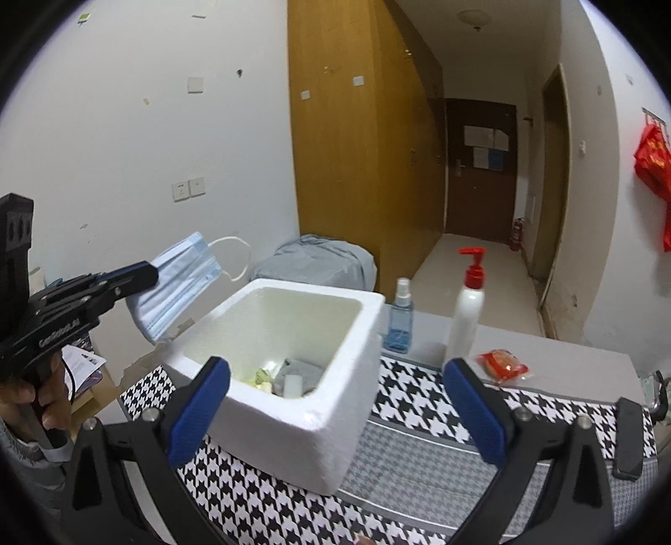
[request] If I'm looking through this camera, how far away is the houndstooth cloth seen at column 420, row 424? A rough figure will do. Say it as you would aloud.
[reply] two hundred ninety-one millimetres
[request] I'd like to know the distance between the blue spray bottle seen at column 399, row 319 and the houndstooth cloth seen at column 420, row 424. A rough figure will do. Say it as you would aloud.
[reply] one hundred sixty-nine millimetres
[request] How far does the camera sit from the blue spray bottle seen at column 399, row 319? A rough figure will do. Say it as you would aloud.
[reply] four hundred millimetres
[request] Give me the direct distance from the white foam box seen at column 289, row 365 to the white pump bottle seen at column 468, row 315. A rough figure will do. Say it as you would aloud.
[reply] two hundred forty-five millimetres
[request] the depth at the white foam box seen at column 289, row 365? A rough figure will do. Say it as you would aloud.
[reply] three hundred twenty-five millimetres
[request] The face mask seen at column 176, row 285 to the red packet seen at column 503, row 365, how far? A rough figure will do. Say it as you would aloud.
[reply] four hundred forty-one millimetres
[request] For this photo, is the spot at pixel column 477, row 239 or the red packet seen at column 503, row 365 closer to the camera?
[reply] the red packet seen at column 503, row 365
